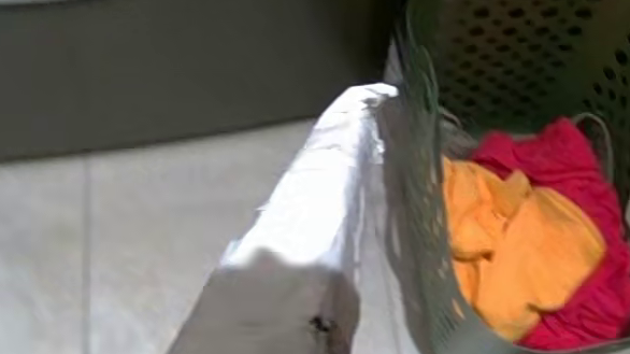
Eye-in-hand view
Q: Compute the depth of point (571, 112) in camera coordinates. In inches, please. Digits only.
A: 32.9
Q: Point (154, 283) — depth in inches? Digits only.
A: 32.6
Q: Find the distance between point (235, 40) and point (120, 301). In inches, please. Digits only.
A: 12.4
Q: I need to know if point (144, 82) is closer than 20 inches to the camera. Return a boolean.
A: false
Q: At what distance from the camera does point (235, 40) appear in inches? Digits only.
A: 29.1
